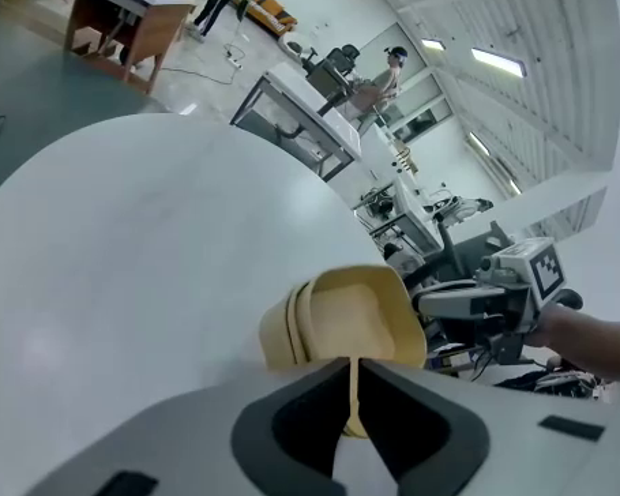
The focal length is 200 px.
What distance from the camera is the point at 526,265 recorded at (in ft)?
0.470

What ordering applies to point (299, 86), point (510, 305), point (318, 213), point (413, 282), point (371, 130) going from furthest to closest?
point (371, 130), point (299, 86), point (413, 282), point (318, 213), point (510, 305)

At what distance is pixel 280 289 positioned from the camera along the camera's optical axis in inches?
7.39

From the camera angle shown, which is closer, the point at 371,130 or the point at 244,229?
the point at 244,229

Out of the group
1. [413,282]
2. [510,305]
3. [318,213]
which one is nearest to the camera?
[510,305]

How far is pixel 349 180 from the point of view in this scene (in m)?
2.970

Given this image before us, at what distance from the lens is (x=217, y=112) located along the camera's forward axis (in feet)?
5.447

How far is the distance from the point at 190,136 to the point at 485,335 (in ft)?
1.343

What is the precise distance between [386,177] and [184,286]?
14.086 feet

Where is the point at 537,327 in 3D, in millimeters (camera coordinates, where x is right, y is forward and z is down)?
(271, 146, 95)

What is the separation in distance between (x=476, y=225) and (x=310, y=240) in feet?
6.422

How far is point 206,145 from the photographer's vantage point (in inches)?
8.16

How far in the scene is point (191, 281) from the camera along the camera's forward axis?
0.140 meters

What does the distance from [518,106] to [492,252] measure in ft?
10.308

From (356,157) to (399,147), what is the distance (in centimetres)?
351.2

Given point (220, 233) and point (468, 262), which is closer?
point (220, 233)

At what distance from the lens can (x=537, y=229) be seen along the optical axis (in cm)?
287.1

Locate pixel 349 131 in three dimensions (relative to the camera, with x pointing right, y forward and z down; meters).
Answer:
(0.233, 1.245, -0.766)

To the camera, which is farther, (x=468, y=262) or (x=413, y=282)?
(x=468, y=262)

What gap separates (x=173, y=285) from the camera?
0.131m

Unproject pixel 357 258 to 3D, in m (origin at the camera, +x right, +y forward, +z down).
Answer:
(0.073, 0.311, 0.015)

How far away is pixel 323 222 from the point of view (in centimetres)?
29.4

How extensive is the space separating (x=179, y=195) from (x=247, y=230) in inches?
2.62
